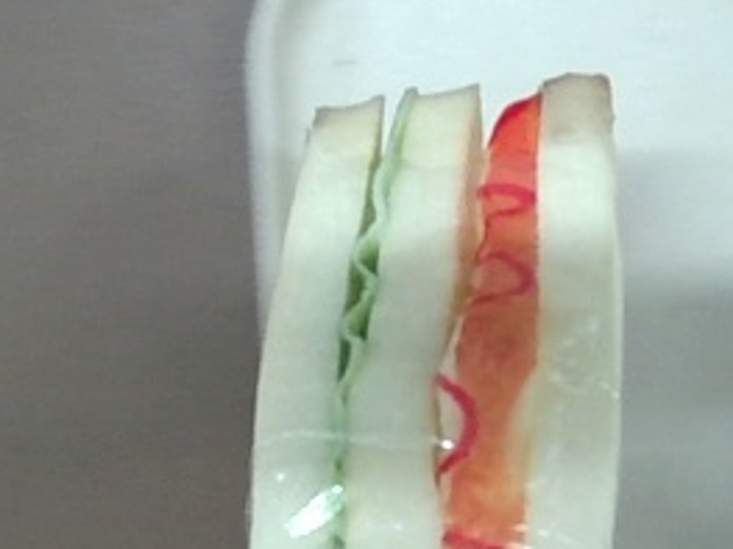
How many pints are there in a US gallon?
8 pints

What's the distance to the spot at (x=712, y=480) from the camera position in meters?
approximately 0.241 m

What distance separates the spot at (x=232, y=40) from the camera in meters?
approximately 0.248 m

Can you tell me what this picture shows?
It shows a toy-like or real layered sandwich with pale slices, a frilly green layer and a reddish-orange filling, in front of a white surface with a grey area to the left.

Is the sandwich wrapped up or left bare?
It looks wrapped in clear, shiny plastic.

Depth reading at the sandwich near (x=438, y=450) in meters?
approximately 0.126 m

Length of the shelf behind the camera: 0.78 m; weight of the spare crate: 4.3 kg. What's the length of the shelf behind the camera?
The shelf behind the camera is 0.78 m long.

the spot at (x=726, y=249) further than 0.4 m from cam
no

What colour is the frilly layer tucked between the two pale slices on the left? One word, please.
Green

